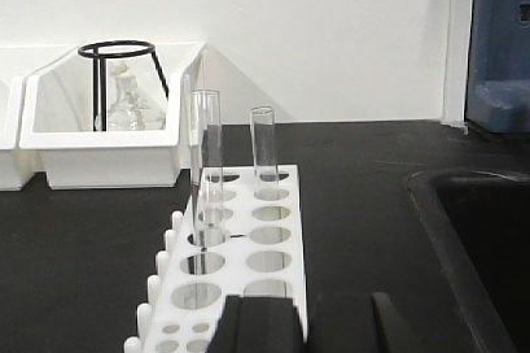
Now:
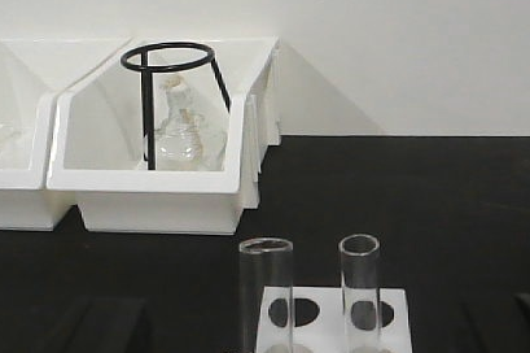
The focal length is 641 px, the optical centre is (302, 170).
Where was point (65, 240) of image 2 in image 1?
[33, 195]
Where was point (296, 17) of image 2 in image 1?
[220, 25]
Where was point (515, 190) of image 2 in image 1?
[394, 152]
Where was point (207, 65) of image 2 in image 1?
[149, 55]
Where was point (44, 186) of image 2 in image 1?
[17, 145]
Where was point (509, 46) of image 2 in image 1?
[389, 47]
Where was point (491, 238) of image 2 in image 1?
[374, 179]
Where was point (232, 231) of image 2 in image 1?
[172, 183]
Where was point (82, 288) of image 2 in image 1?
[52, 221]
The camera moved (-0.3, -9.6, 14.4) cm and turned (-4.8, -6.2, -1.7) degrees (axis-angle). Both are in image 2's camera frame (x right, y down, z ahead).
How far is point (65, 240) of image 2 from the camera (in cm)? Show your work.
Same point in image 1: (33, 195)
Lens distortion: small
Without the rotation = (33, 195) rotated by (4.8, 6.2, 1.7) degrees = (111, 135)
Parallax in y = 135 - 240 = -105 px
Pixels from centre = 135 - 170 = -35 px
Depth = (focal length * move down - pixels from centre * move ahead) / parallax = (641 * (-9.6) - (-35) * 14.4) / (-105) = (-6153.6 - (-504)) / (-105) = -5649.6 / (-105) = 53.8 cm
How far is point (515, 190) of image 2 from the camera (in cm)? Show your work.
Same point in image 1: (394, 152)
Lens distortion: small
Without the rotation = (394, 152) rotated by (4.8, 6.2, 1.7) degrees = (468, 101)
Parallax in y = 101 - 190 = -89 px
Pixels from centre = 101 - 170 = -69 px
Depth = (focal length * move down - pixels from centre * move ahead) / parallax = (641 * (-9.6) - (-69) * 14.4) / (-89) = (-6153.6 - (-993.6)) / (-89) = -5160 / (-89) = 58.0 cm
